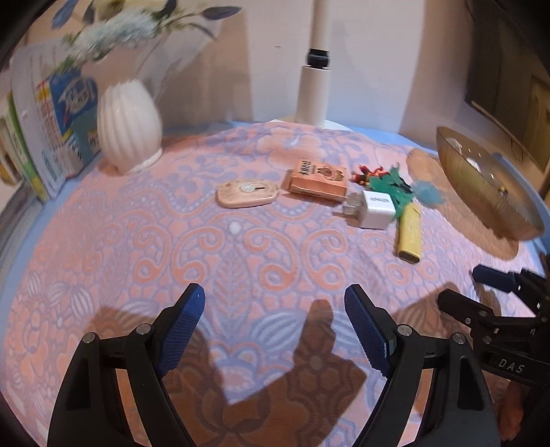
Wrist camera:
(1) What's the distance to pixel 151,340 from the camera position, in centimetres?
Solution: About 6.4 cm.
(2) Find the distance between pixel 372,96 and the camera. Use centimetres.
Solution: About 33.8 cm.
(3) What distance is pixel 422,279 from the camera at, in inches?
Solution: About 5.5 in.
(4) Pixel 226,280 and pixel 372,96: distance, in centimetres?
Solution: About 43.7 cm.
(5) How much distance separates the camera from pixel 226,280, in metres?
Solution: About 0.139 m.
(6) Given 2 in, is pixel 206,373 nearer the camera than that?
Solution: No.
